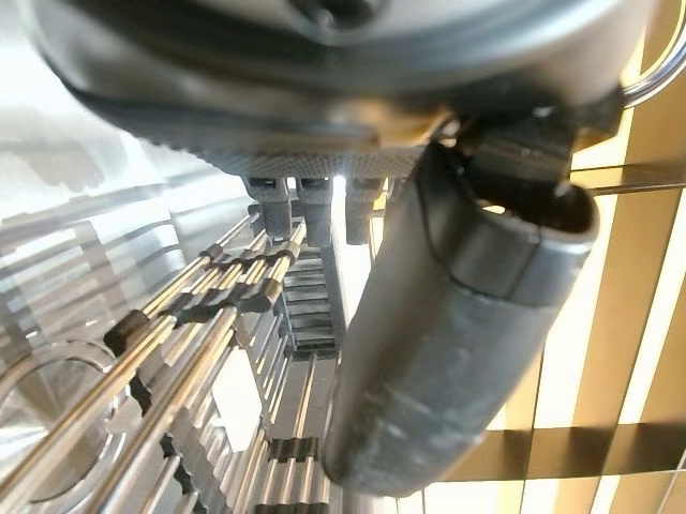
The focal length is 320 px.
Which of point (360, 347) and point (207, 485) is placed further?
point (207, 485)

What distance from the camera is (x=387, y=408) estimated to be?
0.064 m

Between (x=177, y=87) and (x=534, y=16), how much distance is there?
2.03 inches

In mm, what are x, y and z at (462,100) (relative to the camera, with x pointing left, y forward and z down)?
(-17, 53, -27)

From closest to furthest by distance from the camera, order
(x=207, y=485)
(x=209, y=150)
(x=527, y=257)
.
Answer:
(x=527, y=257) → (x=209, y=150) → (x=207, y=485)

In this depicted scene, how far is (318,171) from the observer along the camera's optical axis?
0.084 m

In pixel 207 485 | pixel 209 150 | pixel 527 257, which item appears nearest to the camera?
pixel 527 257

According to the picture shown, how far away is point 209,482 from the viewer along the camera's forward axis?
204 mm

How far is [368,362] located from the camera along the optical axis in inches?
2.58

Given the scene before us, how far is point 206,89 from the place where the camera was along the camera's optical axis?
0.051 metres

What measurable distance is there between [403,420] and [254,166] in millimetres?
66

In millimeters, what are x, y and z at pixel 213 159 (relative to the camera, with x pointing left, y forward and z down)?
(33, 75, -25)

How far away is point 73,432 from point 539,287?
159 millimetres

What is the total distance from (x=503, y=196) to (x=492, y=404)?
0.039 metres

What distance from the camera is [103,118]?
0.060 m

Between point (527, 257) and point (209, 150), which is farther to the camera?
point (209, 150)

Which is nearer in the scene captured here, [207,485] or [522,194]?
[522,194]

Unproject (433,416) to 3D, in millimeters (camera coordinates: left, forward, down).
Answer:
(-15, 62, 28)

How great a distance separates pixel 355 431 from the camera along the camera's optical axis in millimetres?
70

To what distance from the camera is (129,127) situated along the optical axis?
6.1cm

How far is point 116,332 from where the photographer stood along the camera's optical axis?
6.52 inches
